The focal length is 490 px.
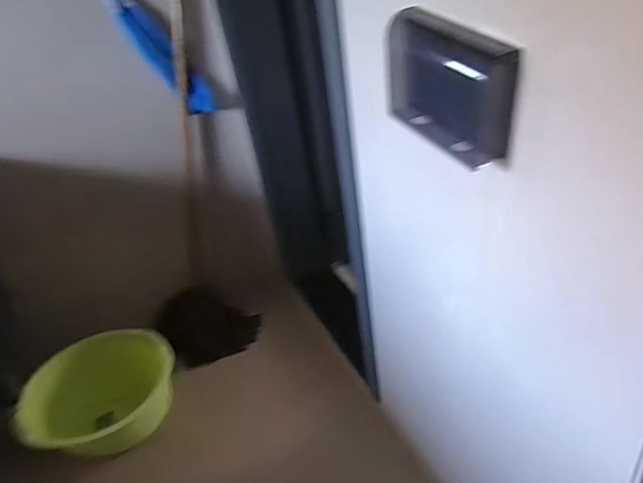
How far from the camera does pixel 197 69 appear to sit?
5.300 ft

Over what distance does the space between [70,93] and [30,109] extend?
0.12 metres

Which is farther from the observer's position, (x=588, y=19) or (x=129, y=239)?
(x=129, y=239)

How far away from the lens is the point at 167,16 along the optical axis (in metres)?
1.55

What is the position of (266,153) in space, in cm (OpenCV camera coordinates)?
(-16.0, -27.8, 175.2)

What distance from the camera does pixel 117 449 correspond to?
1526 mm

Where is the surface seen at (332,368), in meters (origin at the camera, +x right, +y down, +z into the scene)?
(0.048, 0.471, 1.764)

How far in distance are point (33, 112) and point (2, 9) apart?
267mm

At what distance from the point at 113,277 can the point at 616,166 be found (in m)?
1.83

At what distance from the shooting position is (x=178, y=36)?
156.0 centimetres

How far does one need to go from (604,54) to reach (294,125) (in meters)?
1.09

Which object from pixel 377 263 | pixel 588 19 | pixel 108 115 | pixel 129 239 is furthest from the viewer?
pixel 129 239

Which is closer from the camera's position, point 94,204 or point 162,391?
point 162,391

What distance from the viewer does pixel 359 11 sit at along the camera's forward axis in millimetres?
836

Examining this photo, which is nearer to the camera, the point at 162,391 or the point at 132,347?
the point at 162,391

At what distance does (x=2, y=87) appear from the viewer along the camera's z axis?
5.554 feet

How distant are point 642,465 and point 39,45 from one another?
1.87m

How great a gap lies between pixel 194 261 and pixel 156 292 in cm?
45.5

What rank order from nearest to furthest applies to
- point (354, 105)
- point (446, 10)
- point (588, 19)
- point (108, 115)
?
point (588, 19) → point (446, 10) → point (354, 105) → point (108, 115)

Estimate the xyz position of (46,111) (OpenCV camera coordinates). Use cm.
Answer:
(-80.4, -37.4, 176.0)

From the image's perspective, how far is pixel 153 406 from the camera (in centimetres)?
161.9

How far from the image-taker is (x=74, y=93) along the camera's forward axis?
1.78m

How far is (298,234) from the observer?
1842 millimetres
